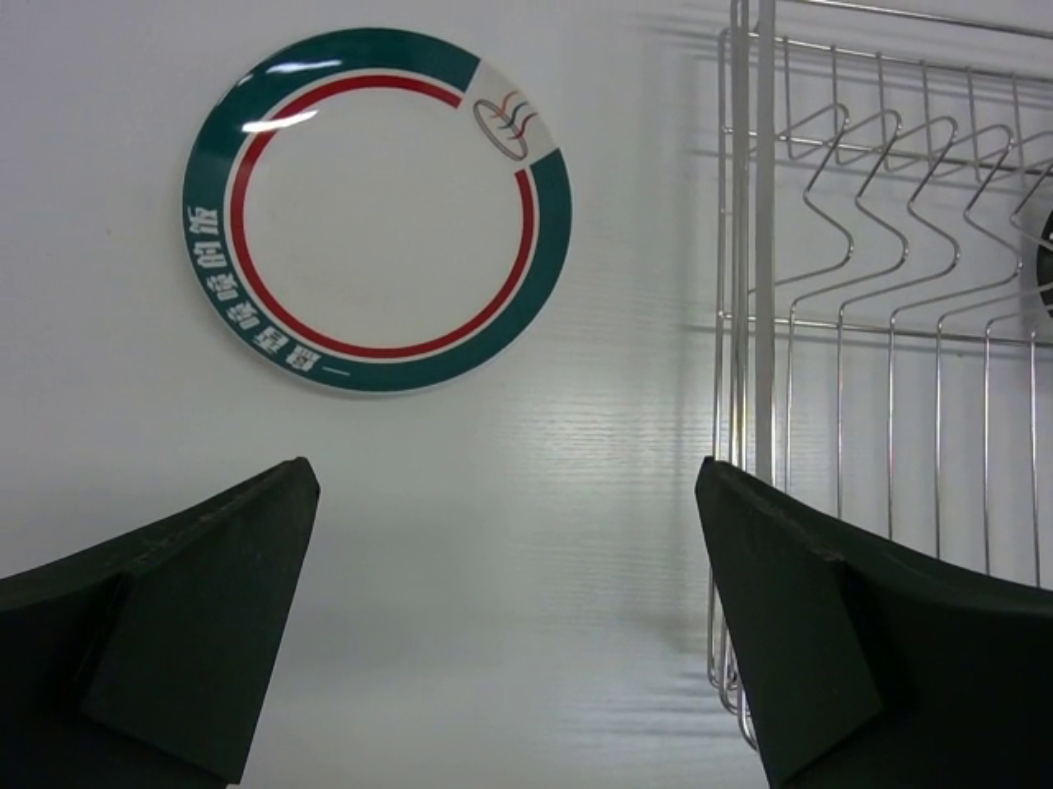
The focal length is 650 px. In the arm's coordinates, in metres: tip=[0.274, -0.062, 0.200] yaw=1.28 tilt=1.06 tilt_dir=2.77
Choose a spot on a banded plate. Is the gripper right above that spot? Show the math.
Banded plate: pixel (375, 209)
Where the gripper would land: (465, 497)
Error right in the image ≈ -0.050 m
Error up in the image ≈ 0.153 m
Image right, in the arm's axes = (cos(yaw), sin(yaw)) = (cos(1.28), sin(1.28)) = (0.287, 0.958)
Image up, in the arm's axes = (-sin(yaw), cos(yaw)) = (-0.958, 0.287)
Move = error right * image right + error up * image up = -0.050 * (0.287, 0.958) + 0.153 * (-0.958, 0.287) = (-0.161, -0.004) m
Target = tip + move = (0.274, -0.062) + (-0.161, -0.004) = (0.113, -0.066) m
Distance to move = sqrt((-0.161)^2 + (-0.004)^2) = 0.161 m
Lined up (within 0.02 m)? 0.161 >= 0.02, so no
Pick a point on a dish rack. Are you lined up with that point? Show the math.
Dish rack: pixel (760, 329)
Where the gripper would land: (465, 497)
Error right in the image ≈ 0.169 m
Error up in the image ≈ 0.095 m
Image right, in the arm's axes = (cos(yaw), sin(yaw)) = (cos(1.28), sin(1.28)) = (0.287, 0.958)
Image up, in the arm's axes = (-sin(yaw), cos(yaw)) = (-0.958, 0.287)
Move = error right * image right + error up * image up = 0.169 * (0.287, 0.958) + 0.095 * (-0.958, 0.287) = (-0.043, 0.189) m
Target = tip + move = (0.274, -0.062) + (-0.043, 0.189) = (0.231, 0.127) m
Distance to move = sqrt((-0.043)^2 + 0.189^2) = 0.194 m
Lined up (within 0.02 m)? 0.194 >= 0.02, so no
